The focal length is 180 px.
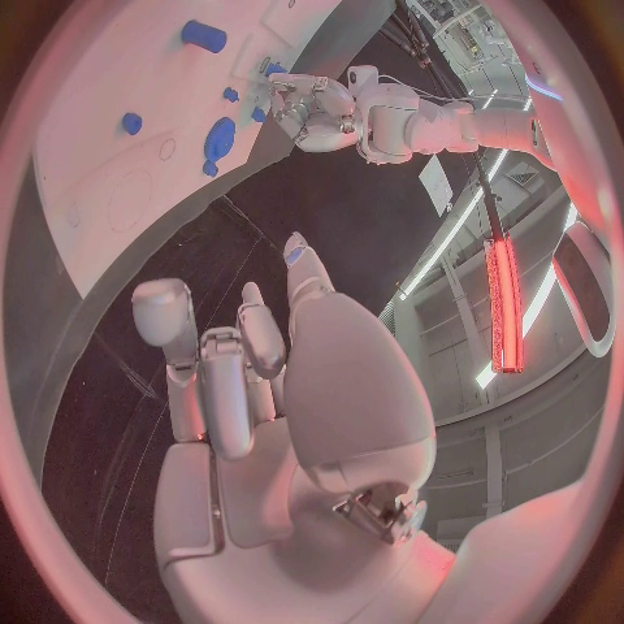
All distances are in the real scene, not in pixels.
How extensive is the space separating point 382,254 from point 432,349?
1919mm

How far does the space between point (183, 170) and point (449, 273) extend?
9.941 ft

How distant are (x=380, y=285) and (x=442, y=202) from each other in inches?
28.65

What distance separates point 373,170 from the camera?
921 millimetres

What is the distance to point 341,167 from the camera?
0.908 metres

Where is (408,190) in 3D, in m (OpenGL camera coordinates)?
(0.696, 0.657, -0.961)

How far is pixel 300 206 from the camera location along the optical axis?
98.6cm

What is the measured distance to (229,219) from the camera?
90.4 centimetres

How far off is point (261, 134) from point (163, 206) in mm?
283

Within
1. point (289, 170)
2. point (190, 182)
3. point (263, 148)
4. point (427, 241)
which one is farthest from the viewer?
point (427, 241)

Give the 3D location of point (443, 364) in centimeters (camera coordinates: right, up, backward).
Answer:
(204.8, -63.7, -208.2)

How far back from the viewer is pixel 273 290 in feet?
3.207

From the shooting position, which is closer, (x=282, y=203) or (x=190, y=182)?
(x=190, y=182)

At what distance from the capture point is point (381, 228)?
1052 millimetres

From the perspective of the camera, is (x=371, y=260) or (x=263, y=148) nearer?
(x=263, y=148)

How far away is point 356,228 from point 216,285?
872 millimetres

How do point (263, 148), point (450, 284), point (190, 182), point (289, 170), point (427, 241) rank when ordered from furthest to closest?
point (450, 284)
point (427, 241)
point (289, 170)
point (263, 148)
point (190, 182)

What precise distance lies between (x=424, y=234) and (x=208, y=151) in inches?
53.71

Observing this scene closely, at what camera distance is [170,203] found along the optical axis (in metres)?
0.200

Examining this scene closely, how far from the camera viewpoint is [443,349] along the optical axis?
7.020 ft

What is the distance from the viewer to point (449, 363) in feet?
6.694

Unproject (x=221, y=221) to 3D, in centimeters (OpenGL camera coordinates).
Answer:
(-47.7, 40.6, -87.1)

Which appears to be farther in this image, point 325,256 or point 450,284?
point 450,284
